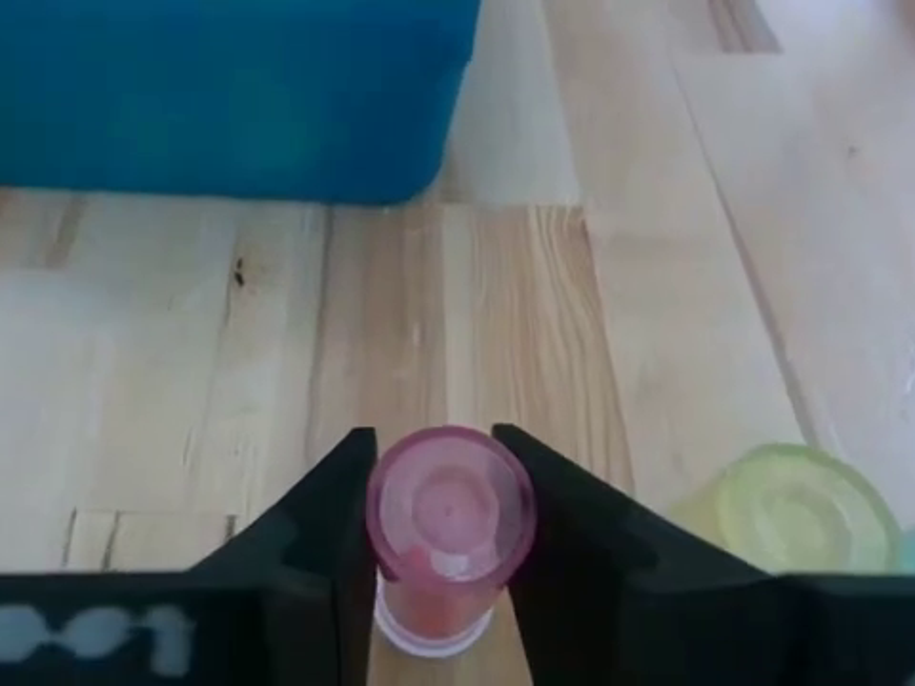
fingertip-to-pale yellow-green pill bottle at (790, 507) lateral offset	Right: 4.7 cm.
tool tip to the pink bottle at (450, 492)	2.5 cm.
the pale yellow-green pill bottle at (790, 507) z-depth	8.6 cm.
